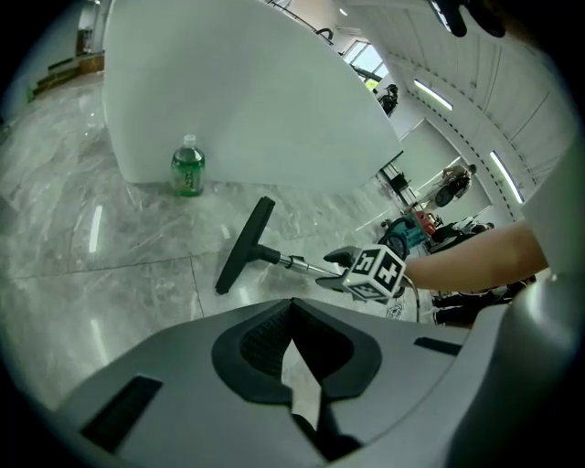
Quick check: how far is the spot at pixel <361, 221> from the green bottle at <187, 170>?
Around 44.8 inches, point to point.

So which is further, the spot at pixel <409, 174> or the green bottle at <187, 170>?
It's the spot at pixel <409, 174>.

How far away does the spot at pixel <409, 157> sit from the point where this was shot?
132.3 inches from the camera.

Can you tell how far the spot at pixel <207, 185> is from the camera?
The depth is 18.5 inches.

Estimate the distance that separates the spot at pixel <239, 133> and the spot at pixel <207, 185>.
Estimated: 8.9 inches.

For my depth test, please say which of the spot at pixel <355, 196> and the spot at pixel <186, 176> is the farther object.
The spot at pixel <355, 196> sits farther back.

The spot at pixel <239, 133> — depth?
Its depth is about 14.7 inches.

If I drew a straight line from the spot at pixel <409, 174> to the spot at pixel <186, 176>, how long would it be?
That's roughly 217.4 inches.

